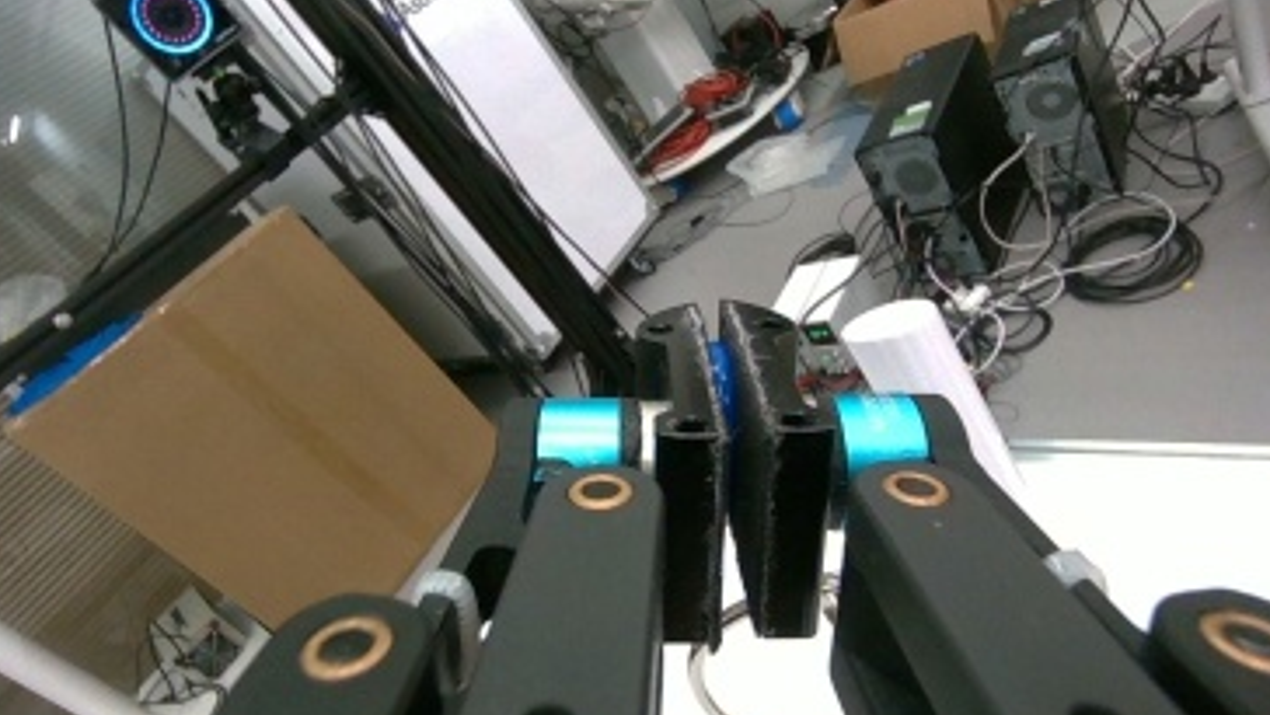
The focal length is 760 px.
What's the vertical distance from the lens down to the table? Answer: About 35.2 cm.
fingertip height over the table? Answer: About 29.5 cm.
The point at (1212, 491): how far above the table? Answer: About 0.0 cm.
